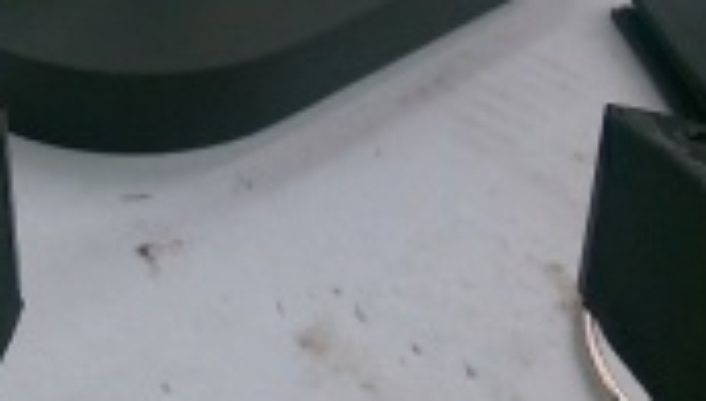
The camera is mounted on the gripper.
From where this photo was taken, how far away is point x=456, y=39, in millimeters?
349 millimeters

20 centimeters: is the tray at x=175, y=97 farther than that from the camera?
Yes

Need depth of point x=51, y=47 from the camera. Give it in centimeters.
30.0 centimeters

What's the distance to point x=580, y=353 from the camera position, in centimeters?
24.1 centimeters

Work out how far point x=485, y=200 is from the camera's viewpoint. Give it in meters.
0.281 meters

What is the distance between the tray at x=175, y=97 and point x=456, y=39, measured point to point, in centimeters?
13.3 centimeters

